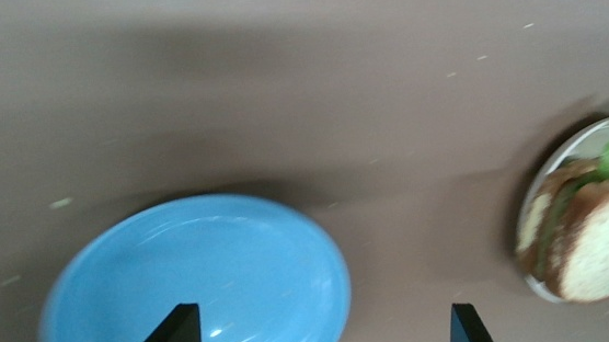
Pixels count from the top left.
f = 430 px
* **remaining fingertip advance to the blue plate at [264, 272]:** 15.5 cm
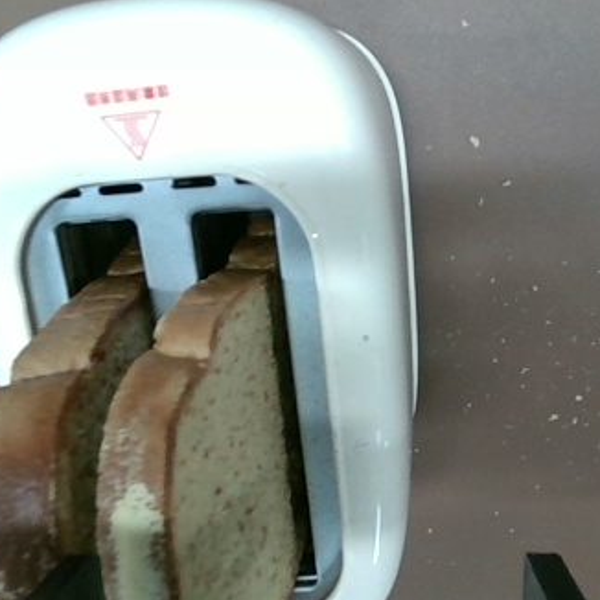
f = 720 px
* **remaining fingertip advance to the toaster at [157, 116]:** 4.2 cm
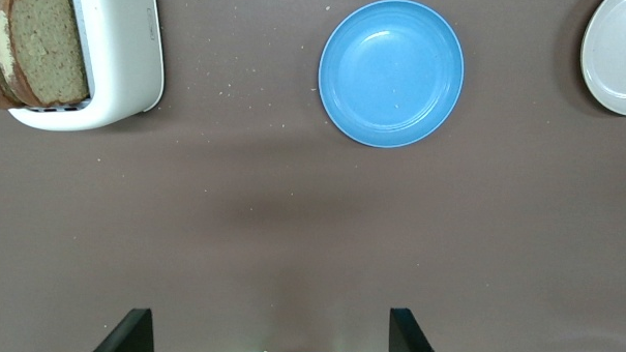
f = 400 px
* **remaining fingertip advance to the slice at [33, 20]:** 20.3 cm
